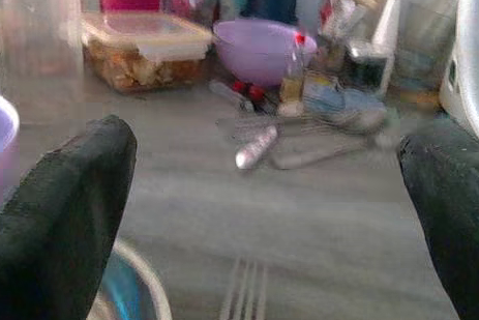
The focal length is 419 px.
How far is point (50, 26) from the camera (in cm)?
35.5
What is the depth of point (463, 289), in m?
0.074
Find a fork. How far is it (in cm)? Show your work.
Position in the image: (241, 316)
Edge pixels: (219, 313), (264, 315)
Size in pixels = sqrt((264 - 219)^2 + (315 - 313)^2) = 45 px
Actual size ≈ 2.3 cm
Distance from the camera = focal length * actual size / size in pixels = 419 * 2.3 / 45 = 21.4 cm
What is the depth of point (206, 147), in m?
0.377
